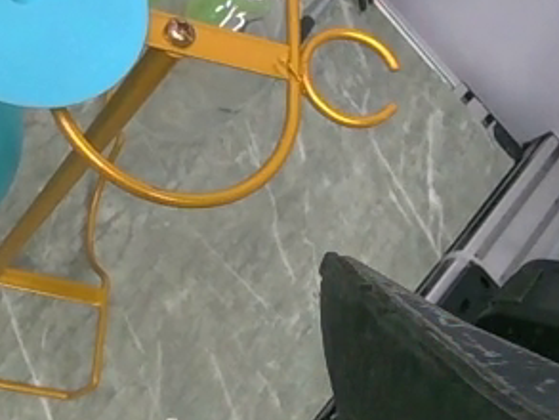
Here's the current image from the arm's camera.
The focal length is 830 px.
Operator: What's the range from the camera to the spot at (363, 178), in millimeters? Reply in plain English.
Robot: The spot at (363, 178) appears at a camera distance of 713 mm.
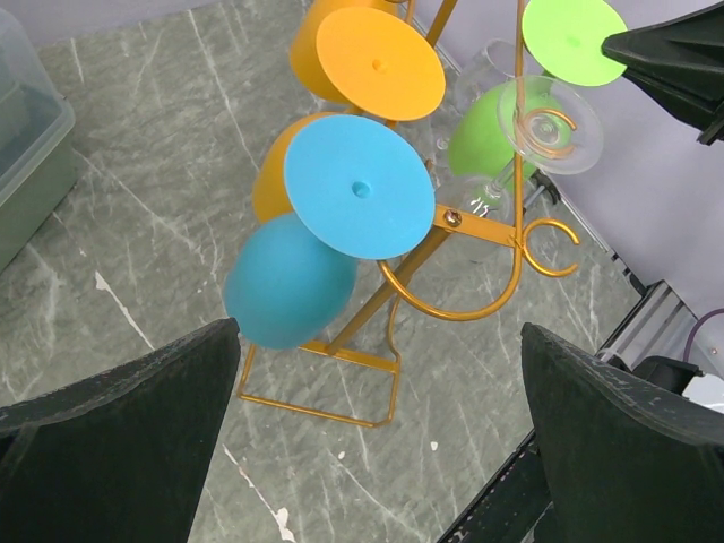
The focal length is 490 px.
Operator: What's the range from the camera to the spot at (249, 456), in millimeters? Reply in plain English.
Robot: The spot at (249, 456) appears at a camera distance of 481 mm.
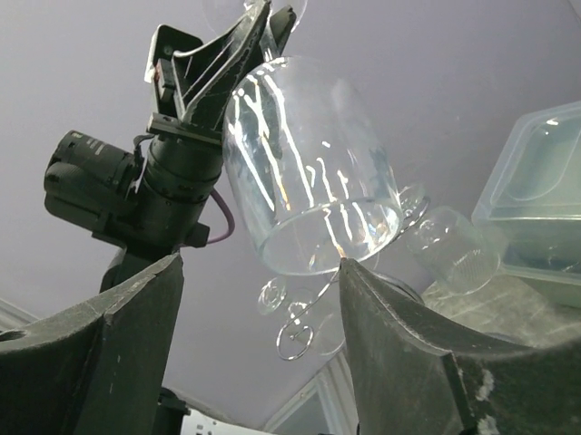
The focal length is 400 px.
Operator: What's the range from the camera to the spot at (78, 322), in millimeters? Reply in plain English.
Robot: The spot at (78, 322) appears at a camera distance of 82 mm.
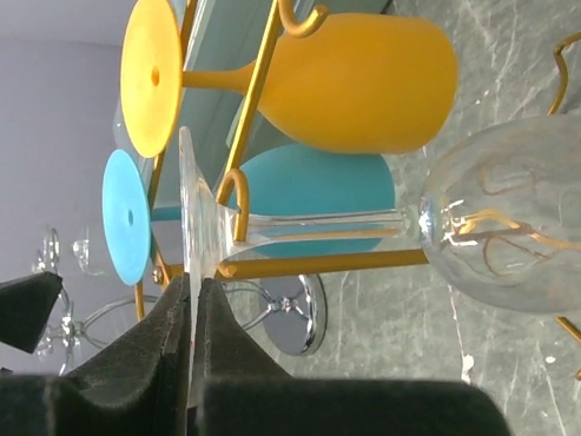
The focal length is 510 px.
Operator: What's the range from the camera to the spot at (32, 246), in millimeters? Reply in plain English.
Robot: The spot at (32, 246) appears at a camera distance of 802 mm.
